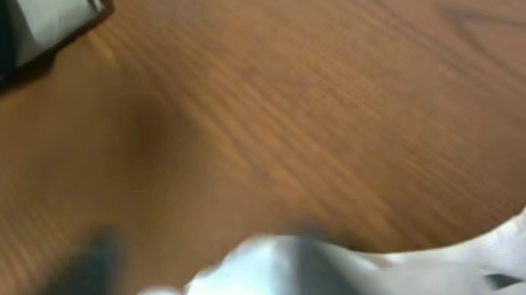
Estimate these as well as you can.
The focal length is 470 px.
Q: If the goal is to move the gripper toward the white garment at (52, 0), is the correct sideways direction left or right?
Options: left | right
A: left
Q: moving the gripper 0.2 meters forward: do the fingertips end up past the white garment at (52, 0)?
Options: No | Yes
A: No
